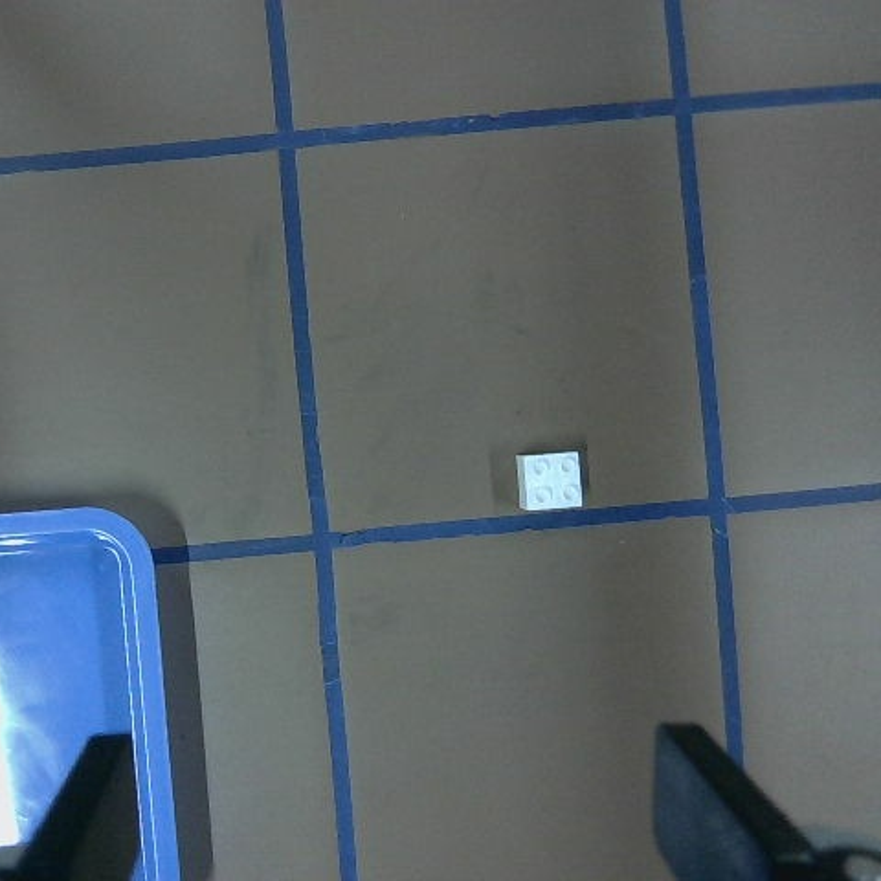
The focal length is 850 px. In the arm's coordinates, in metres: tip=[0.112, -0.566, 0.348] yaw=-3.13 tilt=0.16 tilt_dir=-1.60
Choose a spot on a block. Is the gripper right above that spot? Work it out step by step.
Block: at (549, 476)
Where the gripper would land: (346, 567)
Gap right in the picture: about 0.119 m
Gap up in the picture: about 0.052 m
Picture right, in the arm's axes = (cos(yaw), sin(yaw)) = (cos(-3.13), sin(-3.13)) = (-1.000, -0.012)
Picture up, in the arm's axes = (-sin(yaw), cos(yaw)) = (0.012, -1.000)
Move = gap right * picture right + gap up * picture up = 0.119 * (-1.000, -0.012) + 0.052 * (0.012, -1.000) = (-0.118, -0.053) m
New position = tip + move = (0.112, -0.566) + (-0.118, -0.053) = (-0.006, -0.619) m
Distance to move = sqrt((-0.118)^2 + (-0.053)^2) = 0.129 m
Lined up (within 0.02 m)? 0.129 >= 0.02, so no
